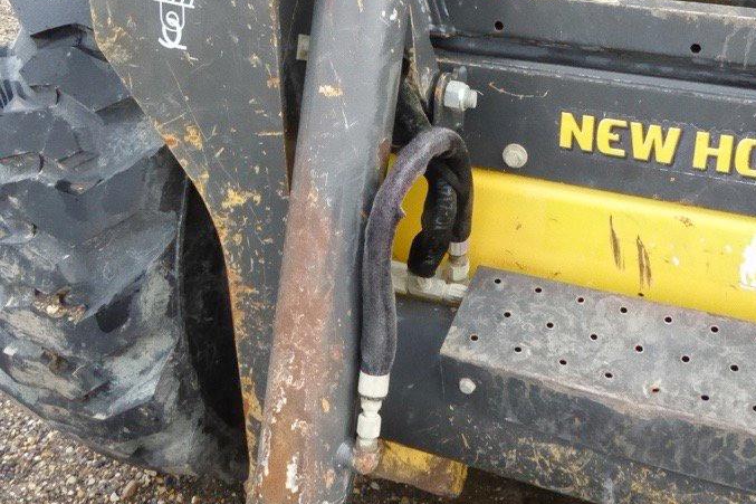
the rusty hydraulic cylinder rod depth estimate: 4.2 ft
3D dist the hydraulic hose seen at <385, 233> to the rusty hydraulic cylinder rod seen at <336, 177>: 0.2 ft
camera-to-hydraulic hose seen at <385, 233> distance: 4.2 ft
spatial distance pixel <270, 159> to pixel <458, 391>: 1.1 ft
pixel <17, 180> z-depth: 4.8 ft
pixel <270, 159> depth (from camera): 4.5 ft
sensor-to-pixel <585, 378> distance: 4.7 ft
